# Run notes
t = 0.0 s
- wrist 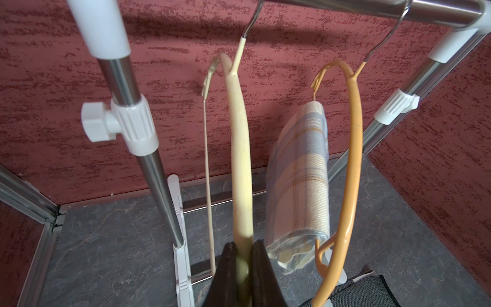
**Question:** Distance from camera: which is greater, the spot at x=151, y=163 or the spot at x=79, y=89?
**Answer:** That would be the spot at x=79, y=89.

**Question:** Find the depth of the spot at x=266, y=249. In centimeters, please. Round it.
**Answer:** I'd estimate 25 cm.

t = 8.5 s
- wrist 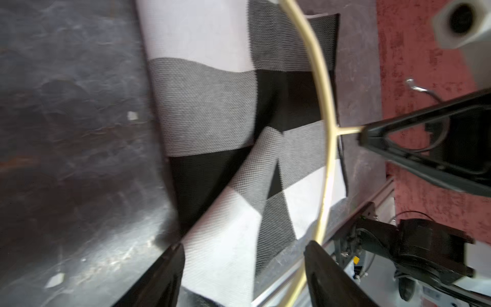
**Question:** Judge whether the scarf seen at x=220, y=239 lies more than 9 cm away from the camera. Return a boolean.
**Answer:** True

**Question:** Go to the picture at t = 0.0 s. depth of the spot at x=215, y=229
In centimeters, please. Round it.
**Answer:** About 49 cm.

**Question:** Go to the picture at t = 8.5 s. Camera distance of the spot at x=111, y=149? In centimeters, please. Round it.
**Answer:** Roughly 13 cm from the viewpoint.

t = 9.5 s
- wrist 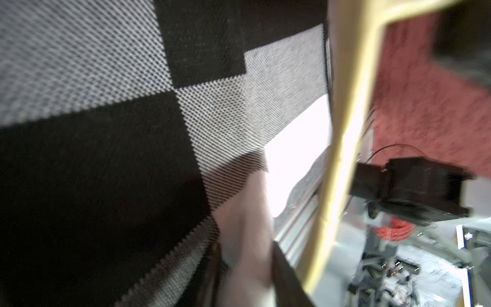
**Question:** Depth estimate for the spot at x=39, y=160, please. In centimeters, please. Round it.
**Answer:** Its depth is about 5 cm.

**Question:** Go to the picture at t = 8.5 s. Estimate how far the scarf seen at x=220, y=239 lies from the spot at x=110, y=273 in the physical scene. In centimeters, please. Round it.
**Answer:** Around 8 cm.

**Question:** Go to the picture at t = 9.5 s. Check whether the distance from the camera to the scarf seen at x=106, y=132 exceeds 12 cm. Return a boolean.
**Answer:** False

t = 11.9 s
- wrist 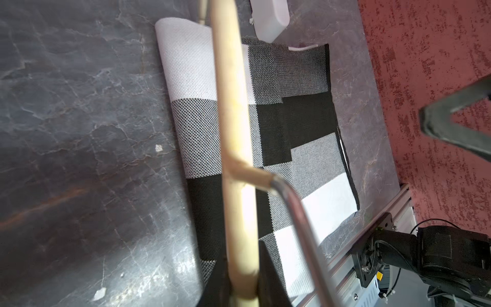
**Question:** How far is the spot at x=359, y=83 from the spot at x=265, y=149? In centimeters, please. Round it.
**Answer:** Estimated: 41 cm.

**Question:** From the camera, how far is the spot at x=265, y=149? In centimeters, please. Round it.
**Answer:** Estimated at 22 cm.

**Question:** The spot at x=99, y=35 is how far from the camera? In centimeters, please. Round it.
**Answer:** Around 15 cm.

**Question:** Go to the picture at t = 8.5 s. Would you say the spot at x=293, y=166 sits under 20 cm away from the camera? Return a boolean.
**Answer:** False

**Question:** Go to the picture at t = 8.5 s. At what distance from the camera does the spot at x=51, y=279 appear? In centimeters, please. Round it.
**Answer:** 11 cm, roughly.

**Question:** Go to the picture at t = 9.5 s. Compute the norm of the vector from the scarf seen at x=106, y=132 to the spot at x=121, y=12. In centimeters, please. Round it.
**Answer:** It comes to 4 cm.

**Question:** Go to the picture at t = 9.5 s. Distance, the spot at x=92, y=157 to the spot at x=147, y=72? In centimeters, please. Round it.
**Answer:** My estimate is 4 cm.

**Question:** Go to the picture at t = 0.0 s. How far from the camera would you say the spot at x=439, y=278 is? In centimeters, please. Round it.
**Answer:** The camera is 51 cm from the spot at x=439, y=278.

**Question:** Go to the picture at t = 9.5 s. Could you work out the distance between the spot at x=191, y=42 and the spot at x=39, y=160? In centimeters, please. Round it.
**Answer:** My estimate is 7 cm.

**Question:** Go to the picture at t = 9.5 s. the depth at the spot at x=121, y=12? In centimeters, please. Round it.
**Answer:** Maybe 6 cm.

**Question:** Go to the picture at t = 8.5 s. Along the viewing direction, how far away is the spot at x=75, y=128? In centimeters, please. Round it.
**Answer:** The spot at x=75, y=128 sits about 12 cm away.

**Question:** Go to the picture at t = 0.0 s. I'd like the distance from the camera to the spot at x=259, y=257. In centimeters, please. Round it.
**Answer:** I'd estimate 8 cm.

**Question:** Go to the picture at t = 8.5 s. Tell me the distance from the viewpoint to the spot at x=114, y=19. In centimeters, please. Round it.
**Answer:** It's 13 cm away.

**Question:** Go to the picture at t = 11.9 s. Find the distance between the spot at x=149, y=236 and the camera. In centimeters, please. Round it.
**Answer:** That's 15 cm.

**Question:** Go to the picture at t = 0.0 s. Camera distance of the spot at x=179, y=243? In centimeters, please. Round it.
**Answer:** It's about 38 cm away.

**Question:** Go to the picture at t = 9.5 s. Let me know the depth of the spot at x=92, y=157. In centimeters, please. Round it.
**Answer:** Roughly 6 cm from the viewpoint.

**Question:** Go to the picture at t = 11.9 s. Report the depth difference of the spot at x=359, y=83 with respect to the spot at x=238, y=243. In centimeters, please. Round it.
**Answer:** by 40 cm

